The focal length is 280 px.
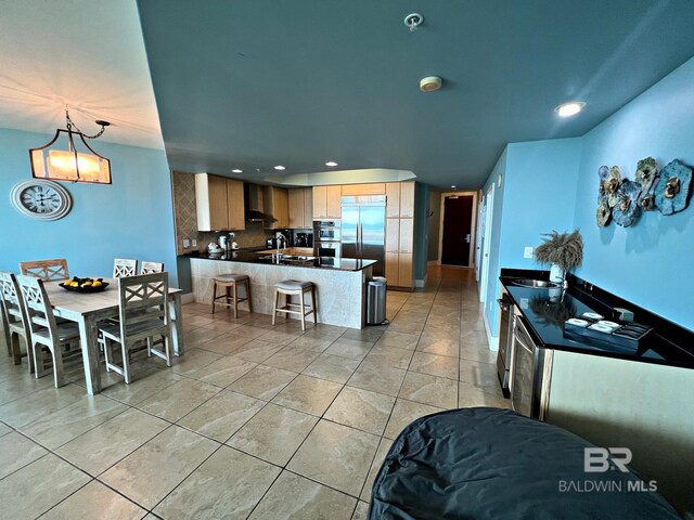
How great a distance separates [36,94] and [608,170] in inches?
190

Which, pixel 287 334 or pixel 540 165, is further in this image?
pixel 287 334

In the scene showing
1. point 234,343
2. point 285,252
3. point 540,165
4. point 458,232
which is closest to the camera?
point 540,165

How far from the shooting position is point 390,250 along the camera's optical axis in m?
5.98

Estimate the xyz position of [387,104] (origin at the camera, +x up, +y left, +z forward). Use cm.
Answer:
(113, -30, 203)

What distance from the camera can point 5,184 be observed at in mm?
3373

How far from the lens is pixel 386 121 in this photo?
2369 mm

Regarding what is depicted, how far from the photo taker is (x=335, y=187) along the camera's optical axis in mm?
6215

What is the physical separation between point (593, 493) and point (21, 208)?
5607 mm

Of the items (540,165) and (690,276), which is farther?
(540,165)

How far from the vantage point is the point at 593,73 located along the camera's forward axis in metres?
1.56

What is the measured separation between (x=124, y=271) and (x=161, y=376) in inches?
74.4

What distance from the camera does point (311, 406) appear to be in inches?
87.7

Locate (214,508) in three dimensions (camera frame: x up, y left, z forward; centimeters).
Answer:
(-127, 68, 143)

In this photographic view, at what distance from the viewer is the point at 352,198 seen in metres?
6.04

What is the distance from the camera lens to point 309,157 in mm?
3746

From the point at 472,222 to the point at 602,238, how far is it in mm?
6619

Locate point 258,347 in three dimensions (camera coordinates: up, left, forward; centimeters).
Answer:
(-103, 104, 329)

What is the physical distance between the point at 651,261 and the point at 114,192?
5.92 meters

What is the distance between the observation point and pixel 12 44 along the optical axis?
176 centimetres

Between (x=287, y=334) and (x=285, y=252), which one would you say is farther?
(x=285, y=252)

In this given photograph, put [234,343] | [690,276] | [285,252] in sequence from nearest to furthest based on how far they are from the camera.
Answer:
[690,276] → [234,343] → [285,252]

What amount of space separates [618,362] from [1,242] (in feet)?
19.2
